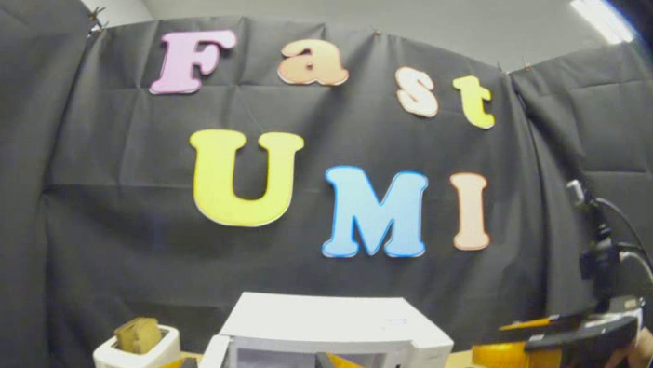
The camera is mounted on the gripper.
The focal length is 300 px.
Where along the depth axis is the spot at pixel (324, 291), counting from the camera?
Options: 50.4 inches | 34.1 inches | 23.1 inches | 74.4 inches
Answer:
34.1 inches
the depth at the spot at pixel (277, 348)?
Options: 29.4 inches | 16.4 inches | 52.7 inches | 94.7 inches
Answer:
16.4 inches
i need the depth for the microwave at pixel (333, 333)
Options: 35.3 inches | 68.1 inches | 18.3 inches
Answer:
18.3 inches
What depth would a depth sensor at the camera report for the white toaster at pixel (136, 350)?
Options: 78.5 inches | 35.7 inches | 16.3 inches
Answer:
16.3 inches
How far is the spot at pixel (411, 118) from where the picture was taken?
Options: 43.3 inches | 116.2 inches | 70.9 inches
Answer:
43.3 inches
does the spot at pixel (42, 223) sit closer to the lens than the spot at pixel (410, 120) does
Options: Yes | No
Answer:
Yes
